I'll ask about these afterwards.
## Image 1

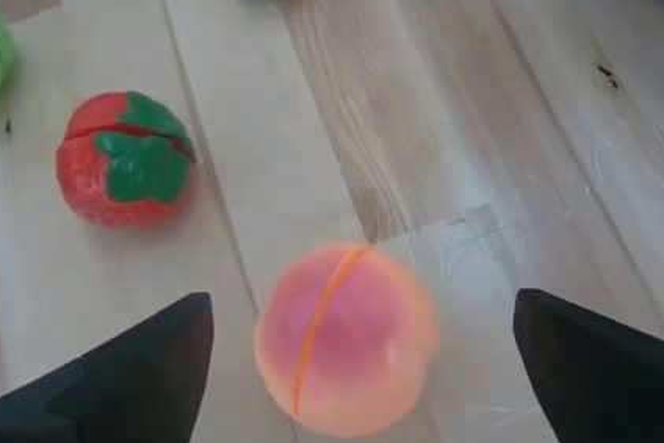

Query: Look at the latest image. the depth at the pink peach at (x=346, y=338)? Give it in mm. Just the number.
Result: 127
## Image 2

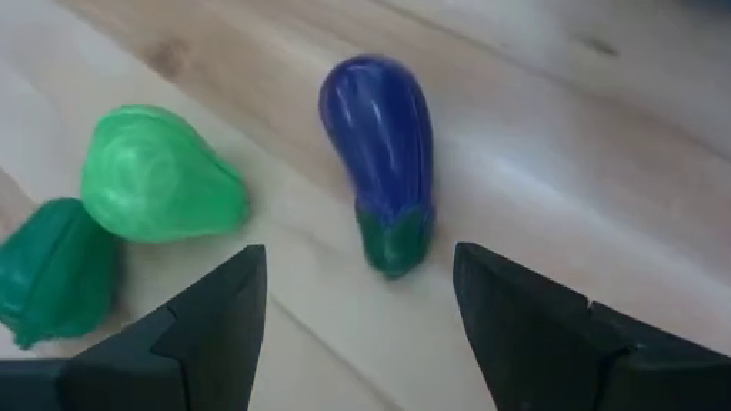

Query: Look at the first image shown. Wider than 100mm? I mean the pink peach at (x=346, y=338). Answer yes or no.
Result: No
